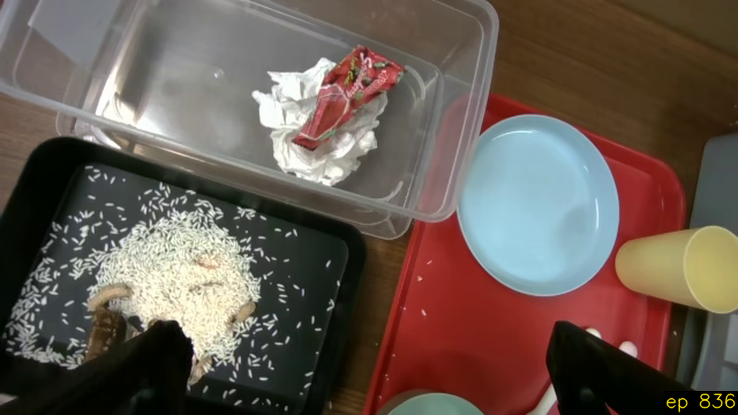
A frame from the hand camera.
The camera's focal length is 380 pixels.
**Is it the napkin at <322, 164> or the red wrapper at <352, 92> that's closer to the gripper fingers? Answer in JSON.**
{"value": "napkin"}

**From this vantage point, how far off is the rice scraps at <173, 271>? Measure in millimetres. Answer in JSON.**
{"value_mm": 316}

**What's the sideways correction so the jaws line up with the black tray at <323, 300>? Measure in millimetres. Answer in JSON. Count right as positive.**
{"right_mm": -42}

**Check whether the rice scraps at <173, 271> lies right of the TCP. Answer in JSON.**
{"value": false}

